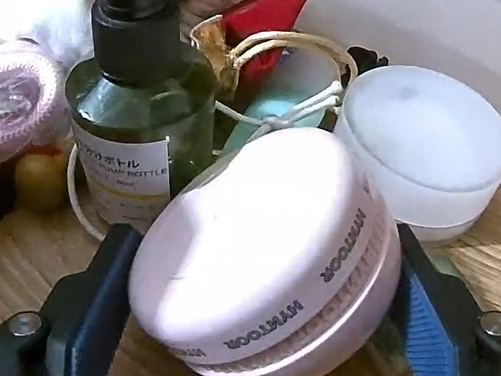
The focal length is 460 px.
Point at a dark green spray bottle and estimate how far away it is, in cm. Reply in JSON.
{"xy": [143, 97], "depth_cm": 10.8}
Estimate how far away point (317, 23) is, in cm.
22.7
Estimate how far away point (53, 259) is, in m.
0.130
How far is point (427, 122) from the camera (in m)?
0.149
